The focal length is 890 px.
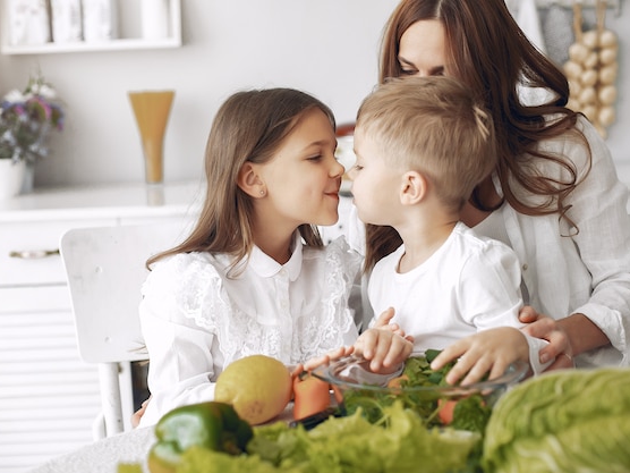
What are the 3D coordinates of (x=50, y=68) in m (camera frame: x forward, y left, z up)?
(2.99, 0.89, 0.56)

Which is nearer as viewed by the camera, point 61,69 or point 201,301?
point 201,301

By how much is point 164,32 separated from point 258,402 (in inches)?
83.7

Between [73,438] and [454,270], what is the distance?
1582 millimetres

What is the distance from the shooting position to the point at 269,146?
145 cm

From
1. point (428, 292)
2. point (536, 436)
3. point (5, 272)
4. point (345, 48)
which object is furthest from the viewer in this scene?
point (345, 48)

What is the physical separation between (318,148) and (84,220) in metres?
1.13

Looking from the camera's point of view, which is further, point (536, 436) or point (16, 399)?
point (16, 399)

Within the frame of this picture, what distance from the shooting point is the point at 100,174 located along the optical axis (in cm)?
304

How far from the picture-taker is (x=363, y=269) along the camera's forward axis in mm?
1575

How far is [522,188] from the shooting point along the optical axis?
146cm

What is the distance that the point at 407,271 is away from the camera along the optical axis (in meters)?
1.38

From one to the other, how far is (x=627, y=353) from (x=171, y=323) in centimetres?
71

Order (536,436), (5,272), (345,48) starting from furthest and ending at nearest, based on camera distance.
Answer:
(345,48) → (5,272) → (536,436)

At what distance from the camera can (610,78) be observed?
2.86 metres

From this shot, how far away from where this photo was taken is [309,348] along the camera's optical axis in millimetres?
1482

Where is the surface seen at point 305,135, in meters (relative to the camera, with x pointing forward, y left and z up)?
(1.45, 0.02, 0.16)

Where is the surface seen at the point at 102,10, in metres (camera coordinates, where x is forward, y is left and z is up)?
(2.83, 0.67, 0.71)

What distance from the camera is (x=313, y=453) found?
65 centimetres

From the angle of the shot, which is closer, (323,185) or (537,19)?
(323,185)

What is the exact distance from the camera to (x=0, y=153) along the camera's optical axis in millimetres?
2709

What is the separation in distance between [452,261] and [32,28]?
205 centimetres

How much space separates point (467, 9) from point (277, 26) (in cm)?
161
